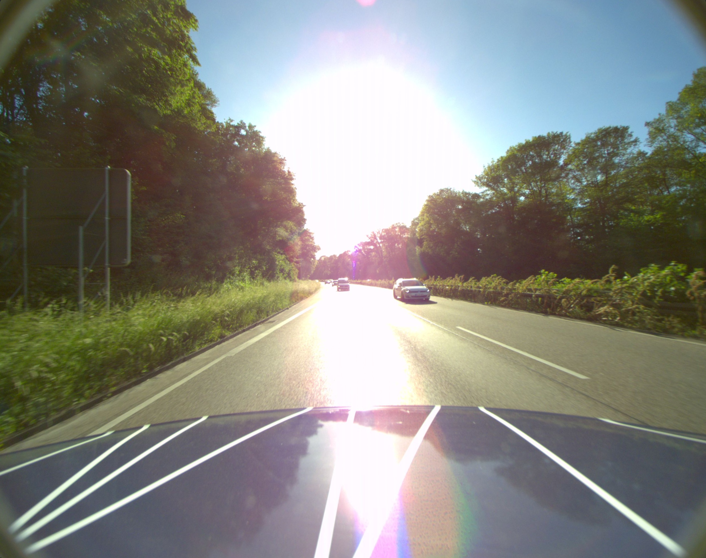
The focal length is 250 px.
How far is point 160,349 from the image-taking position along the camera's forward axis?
4981 mm

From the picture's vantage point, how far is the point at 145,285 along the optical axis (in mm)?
8591

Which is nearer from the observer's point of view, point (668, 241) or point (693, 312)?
point (693, 312)

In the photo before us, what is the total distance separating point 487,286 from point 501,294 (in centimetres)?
170

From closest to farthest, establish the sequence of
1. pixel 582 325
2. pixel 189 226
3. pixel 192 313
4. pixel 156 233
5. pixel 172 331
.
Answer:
1. pixel 172 331
2. pixel 192 313
3. pixel 582 325
4. pixel 156 233
5. pixel 189 226

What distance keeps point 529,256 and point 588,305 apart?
37.4 meters

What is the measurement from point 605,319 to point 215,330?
1074 cm

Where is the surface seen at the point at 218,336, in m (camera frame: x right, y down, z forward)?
(-3.77, 1.52, 6.88)

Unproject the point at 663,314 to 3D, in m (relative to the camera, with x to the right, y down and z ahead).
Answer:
(7.85, 0.82, 6.30)

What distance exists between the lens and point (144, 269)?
355 inches

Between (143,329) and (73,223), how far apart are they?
2950 millimetres

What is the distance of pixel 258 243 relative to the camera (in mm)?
25435

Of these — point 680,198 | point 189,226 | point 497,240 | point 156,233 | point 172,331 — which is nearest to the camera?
point 172,331

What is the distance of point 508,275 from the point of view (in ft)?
140

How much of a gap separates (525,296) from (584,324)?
3169mm

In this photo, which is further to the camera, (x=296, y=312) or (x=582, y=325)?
(x=296, y=312)

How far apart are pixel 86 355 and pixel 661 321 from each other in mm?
12163

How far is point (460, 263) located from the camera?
179ft

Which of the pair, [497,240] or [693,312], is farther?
[497,240]

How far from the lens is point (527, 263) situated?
43.1 m

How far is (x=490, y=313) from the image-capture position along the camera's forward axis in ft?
35.4

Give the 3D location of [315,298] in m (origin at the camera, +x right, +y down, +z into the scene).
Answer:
(-3.60, 1.53, 22.59)

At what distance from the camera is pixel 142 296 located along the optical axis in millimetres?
7652
